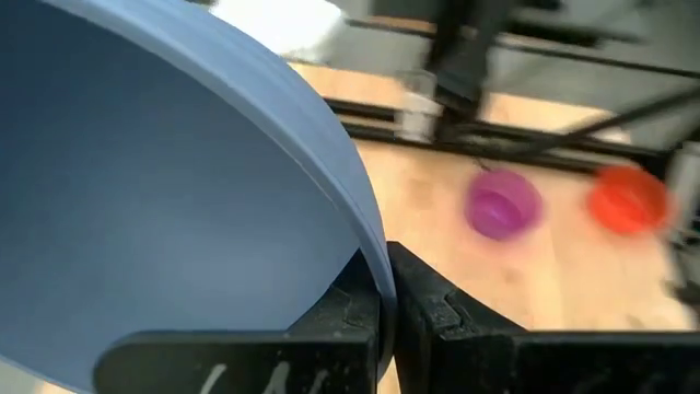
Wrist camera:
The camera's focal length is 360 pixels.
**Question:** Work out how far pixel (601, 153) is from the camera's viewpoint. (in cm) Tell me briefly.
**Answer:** 65 centimetres, roughly.

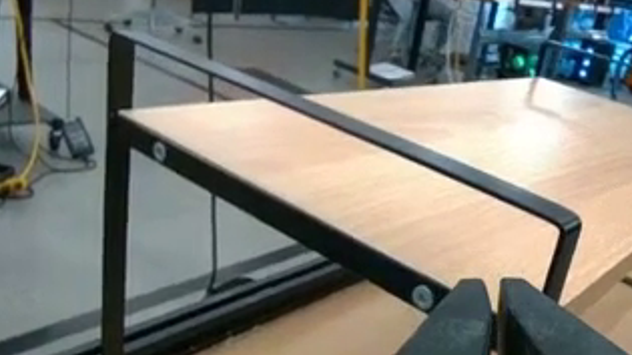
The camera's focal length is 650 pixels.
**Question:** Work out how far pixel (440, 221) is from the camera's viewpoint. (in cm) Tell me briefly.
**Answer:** 23 centimetres, roughly.

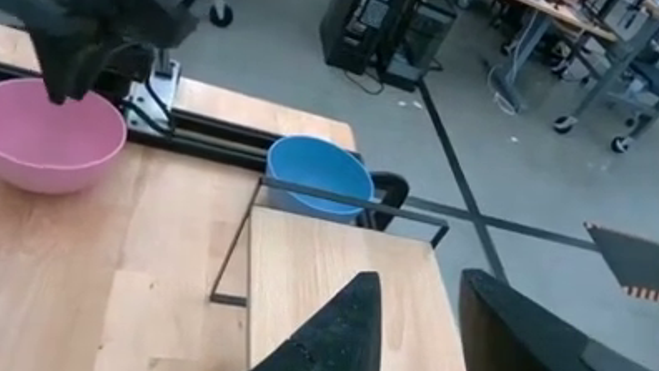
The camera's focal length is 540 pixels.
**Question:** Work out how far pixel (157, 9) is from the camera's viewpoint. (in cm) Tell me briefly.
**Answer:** 45 centimetres, roughly.

